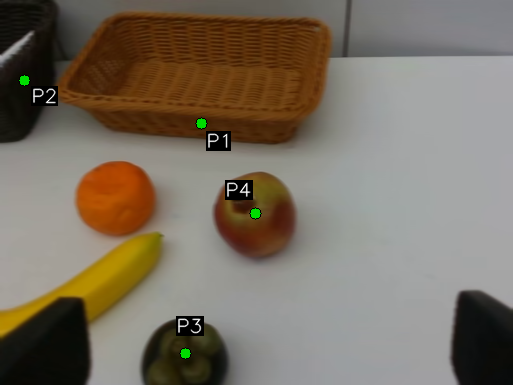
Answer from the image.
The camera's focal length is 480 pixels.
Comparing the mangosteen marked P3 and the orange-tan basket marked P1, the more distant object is the orange-tan basket.
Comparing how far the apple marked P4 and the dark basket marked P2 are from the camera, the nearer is the apple.
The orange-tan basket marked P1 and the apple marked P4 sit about 17.8 cm from each other.
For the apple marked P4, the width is 7.0 cm.
